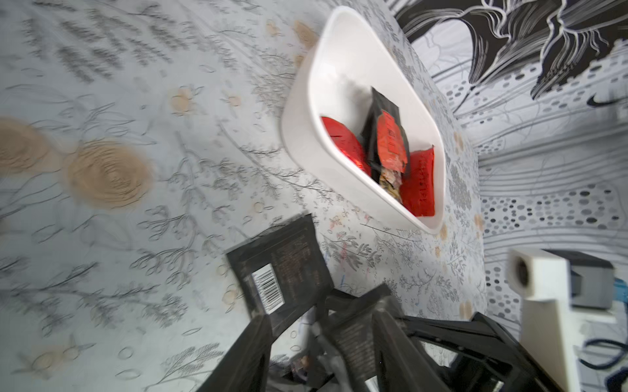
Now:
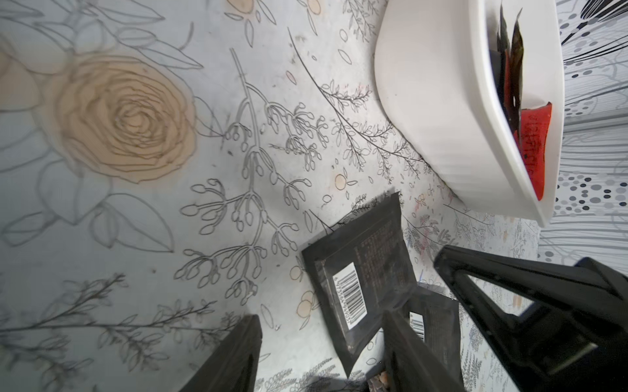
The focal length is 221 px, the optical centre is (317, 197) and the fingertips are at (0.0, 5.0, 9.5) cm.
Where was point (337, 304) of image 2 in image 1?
[257, 295]
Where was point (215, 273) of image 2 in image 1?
[159, 266]
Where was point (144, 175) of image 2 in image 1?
[116, 204]
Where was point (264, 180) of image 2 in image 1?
[197, 206]
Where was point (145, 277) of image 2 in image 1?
[111, 265]
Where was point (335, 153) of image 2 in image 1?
[253, 188]
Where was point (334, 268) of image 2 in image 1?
[253, 267]
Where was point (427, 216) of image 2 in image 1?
[344, 232]
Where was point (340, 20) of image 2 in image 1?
[254, 107]
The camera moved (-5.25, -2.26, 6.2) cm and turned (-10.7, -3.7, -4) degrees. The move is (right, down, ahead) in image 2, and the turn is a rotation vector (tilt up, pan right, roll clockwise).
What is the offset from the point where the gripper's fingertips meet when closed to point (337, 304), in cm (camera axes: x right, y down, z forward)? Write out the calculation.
In image 1: (257, 295)
Lens distortion: small
With the camera's turn undone = (257, 295) rotated by (10.7, 3.7, 4) degrees = (270, 244)
Shift in x = 270 - 337 = -67 px
Pixels from centre = 270 - 317 = -47 px
Depth = (focal length * move right - pixels from centre * move ahead) / shift = (221 * (-5.25) - (-47) * 6.2) / (-67) = (-1160.25 - (-291.4)) / (-67) = -868.85 / (-67) = 13.0 cm
Right of the camera ≈ 1.2 cm
Down from the camera ≈ 5.9 cm
From the fingertips = (right, down, depth) - fingertips = (1.2, 5.9, 13.0) - (0.0, 5.0, 9.5) = (1.2, 0.9, 3.5) cm
Is that point where the fingertips would close? no
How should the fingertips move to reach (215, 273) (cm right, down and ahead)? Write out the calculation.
In image 1: (159, 266)
Lens distortion: small
With the camera's turn undone = (159, 266) rotated by (10.7, 3.7, 4) degrees = (182, 211)
Shift in y = 211 - 273 = -62 px
Pixels from centre = 211 - 197 = 14 px
Depth = (focal length * move down - pixels from centre * move ahead) / shift = (221 * (-2.26) - 14 * 6.2) / (-62) = (-499.46 - 86.8) / (-62) = -586.26 / (-62) = 9.5 cm
Right of the camera ≈ -4.4 cm
Down from the camera ≈ 3.0 cm
From the fingertips = (right, down, depth) - fingertips = (-4.4, 3.0, 9.5) - (0.0, 5.0, 9.5) = (-4.4, -2.0, 0.0) cm
Is that point where the fingertips would close? no
